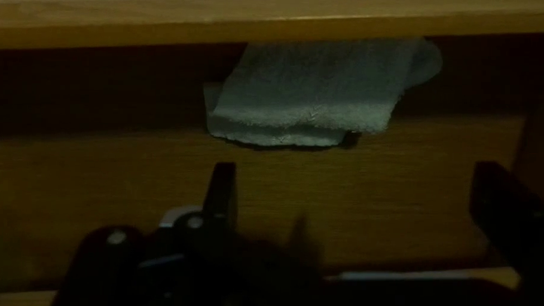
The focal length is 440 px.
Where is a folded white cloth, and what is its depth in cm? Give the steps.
Position in the image: (313, 88)
Endpoints: (204, 98), (406, 90)
Size in pixels = √((406 − 204)² + (98 − 90)²) = 202 px
True size ≈ 15.0 cm
Distance from the camera = focal length × true size ÷ size in pixels = 440 × 15.0 ÷ 202 = 32.7 cm
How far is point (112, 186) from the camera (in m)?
0.390
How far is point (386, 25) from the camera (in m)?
0.201
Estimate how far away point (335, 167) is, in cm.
39.4
